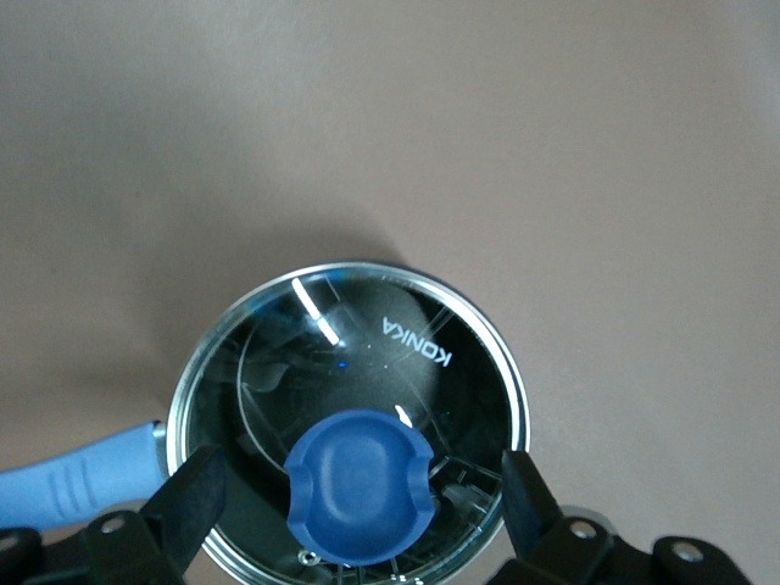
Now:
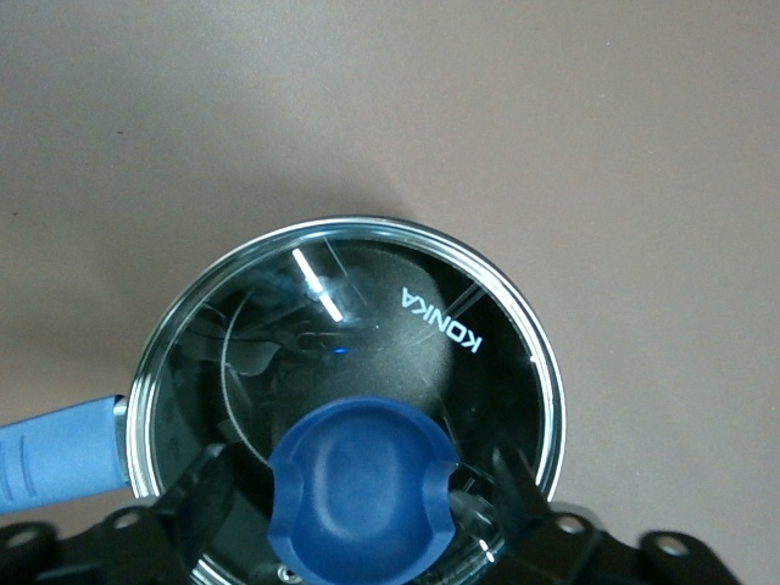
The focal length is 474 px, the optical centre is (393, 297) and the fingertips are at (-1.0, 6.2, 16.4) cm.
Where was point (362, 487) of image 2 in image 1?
[360, 481]
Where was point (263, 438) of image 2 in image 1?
[278, 447]
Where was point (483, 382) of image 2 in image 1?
[467, 386]
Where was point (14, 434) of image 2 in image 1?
[75, 459]
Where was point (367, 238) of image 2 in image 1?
[352, 277]
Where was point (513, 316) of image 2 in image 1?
[479, 334]
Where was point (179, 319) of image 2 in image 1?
[205, 357]
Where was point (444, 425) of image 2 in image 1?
[429, 427]
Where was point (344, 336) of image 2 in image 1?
[342, 354]
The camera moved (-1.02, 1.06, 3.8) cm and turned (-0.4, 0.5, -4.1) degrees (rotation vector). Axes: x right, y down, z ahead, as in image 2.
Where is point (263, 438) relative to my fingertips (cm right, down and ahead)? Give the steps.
Same point in image 1: (278, 447)
Lens distortion: small
With the camera's turn undone = (278, 447) rotated by (0.4, -0.5, 4.1) degrees = (264, 435)
Shift in y = 435 - 438 = -3 px, too small to triangulate
Depth ≈ 21.0 cm
Right of the camera = (x - centre x) * depth / focal length = (263 - 393) * 21.0 / 474 = -5.8 cm
Down from the camera = (y - centre y) * depth / focal length = (438 - 297) * 21.0 / 474 = 6.2 cm
Offset = (right, down, depth) - fingertips = (-5.8, 6.2, 21.0) - (-1.0, 6.2, 16.4) = (-4.8, 0.0, 4.6) cm
If I closed now, would that point be between the fingertips? no
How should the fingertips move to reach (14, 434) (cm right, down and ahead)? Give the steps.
Same point in image 1: (75, 459)
Lens distortion: small
With the camera's turn undone = (75, 459) rotated by (0.4, -0.5, 4.1) degrees = (59, 433)
Shift in x = 59 - 14 = 45 px
Pixels from centre = 59 - 393 = -334 px
Depth = (focal length * move right - pixels from centre * move ahead) / shift = (474 * (-1.02) - (-334) * 3.8) / 45 = (-483.48 - (-1269.2)) / 45 = 785.72 / 45 = 17.5 cm
Right of the camera ≈ -14.2 cm
Down from the camera ≈ 5.1 cm
Offset = (right, down, depth) - fingertips = (-14.2, 5.1, 17.5) - (-1.0, 6.2, 16.4) = (-13.2, -1.1, 1.1) cm
If I closed now, would that point be between the fingertips? no
